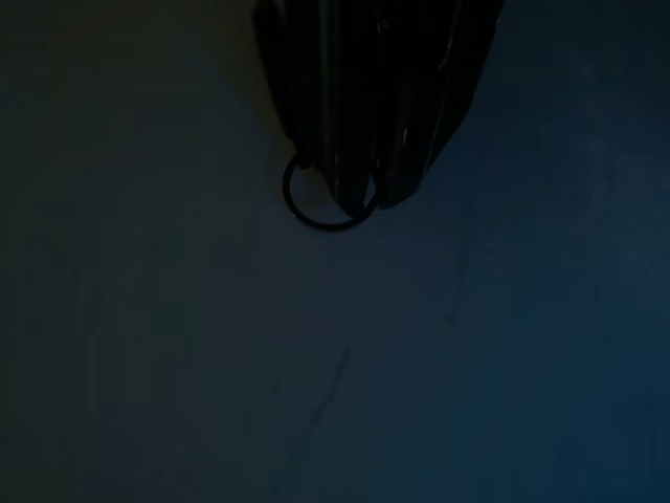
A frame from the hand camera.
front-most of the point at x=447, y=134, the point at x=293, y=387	point at x=447, y=134
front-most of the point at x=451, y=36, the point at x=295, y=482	point at x=451, y=36
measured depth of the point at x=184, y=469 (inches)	3.8
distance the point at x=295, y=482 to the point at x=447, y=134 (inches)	3.5
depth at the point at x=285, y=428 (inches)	4.1
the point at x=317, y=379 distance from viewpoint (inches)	4.2
